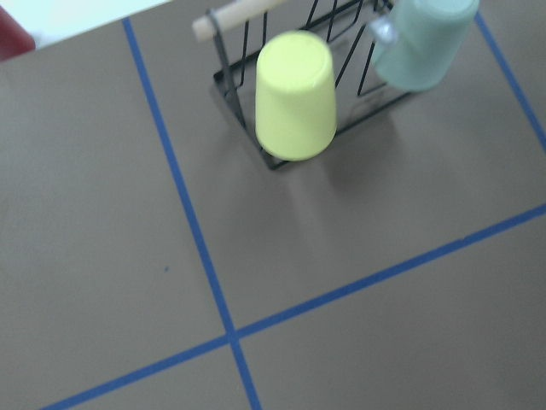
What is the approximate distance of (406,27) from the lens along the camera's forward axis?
0.328 m

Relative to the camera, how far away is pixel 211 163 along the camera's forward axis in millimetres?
452

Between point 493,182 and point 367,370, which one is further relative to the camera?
point 493,182

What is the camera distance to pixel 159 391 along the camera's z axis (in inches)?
16.21

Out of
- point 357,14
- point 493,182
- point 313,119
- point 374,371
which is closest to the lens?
point 313,119

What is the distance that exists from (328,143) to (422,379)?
0.264 metres

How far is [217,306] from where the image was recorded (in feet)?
1.398

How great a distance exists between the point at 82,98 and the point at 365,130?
0.336 meters

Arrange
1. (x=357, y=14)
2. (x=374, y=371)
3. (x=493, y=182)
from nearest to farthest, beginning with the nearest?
(x=374, y=371), (x=493, y=182), (x=357, y=14)

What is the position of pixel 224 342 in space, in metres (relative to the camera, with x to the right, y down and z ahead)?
(-0.051, 0.144, 0.419)

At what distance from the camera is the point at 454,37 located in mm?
324

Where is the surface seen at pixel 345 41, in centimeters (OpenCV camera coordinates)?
(8.6, -19.8, 47.5)

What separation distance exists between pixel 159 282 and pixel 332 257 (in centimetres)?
19.1

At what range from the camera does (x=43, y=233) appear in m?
0.443

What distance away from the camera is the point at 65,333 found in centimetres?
42.4

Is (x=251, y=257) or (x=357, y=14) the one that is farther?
(x=357, y=14)

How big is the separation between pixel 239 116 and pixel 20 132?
26.1 centimetres

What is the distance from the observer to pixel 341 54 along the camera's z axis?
472 mm

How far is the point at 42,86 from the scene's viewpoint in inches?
18.66

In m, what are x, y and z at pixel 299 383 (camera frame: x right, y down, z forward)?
(0.028, 0.183, 0.411)

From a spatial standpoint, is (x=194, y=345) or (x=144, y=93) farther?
(x=144, y=93)

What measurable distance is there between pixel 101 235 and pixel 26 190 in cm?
10.4

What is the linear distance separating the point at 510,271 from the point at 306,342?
0.233 metres
